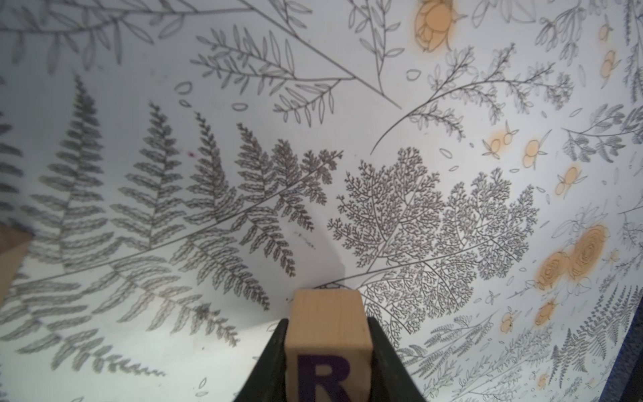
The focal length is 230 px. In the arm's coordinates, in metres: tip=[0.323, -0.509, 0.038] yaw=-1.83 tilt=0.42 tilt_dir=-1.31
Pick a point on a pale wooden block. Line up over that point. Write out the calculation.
Pale wooden block: at (326, 312)
Where the gripper would land: (324, 327)
Gap right in the picture ≈ -0.001 m
Gap up in the picture ≈ 0.012 m
Picture right, in the arm's axes = (cos(yaw), sin(yaw)) = (cos(-1.83), sin(-1.83)) = (-0.256, -0.967)
Picture up, in the arm's axes = (-sin(yaw), cos(yaw)) = (0.967, -0.256)
Move = gap right × picture right + gap up × picture up = -0.001 × (-0.256, -0.967) + 0.012 × (0.967, -0.256) = (0.012, -0.002) m
Target = tip + move = (0.323, -0.509) + (0.012, -0.002) = (0.335, -0.511) m
Distance to move = √(0.012² + (-0.002)²) = 0.012 m
Lined up before the move (within 0.02 m)? 0.012 < 0.02, so yes
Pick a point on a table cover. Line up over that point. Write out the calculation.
Table cover: at (244, 139)
Where the gripper would land: (324, 327)
Gap right in the picture ≈ -0.024 m
Gap up in the picture ≈ 0.072 m
Picture right, in the arm's axes = (cos(yaw), sin(yaw)) = (cos(-1.83), sin(-1.83)) = (-0.256, -0.967)
Picture up, in the arm's axes = (-sin(yaw), cos(yaw)) = (0.967, -0.256)
Move = gap right × picture right + gap up × picture up = -0.024 × (-0.256, -0.967) + 0.072 × (0.967, -0.256) = (0.076, 0.005) m
Target = tip + move = (0.323, -0.509) + (0.076, 0.005) = (0.399, -0.504) m
Distance to move = √(0.076² + 0.005²) = 0.076 m
Lined up before the move (within 0.02 m)? 0.076 ≥ 0.02, so no
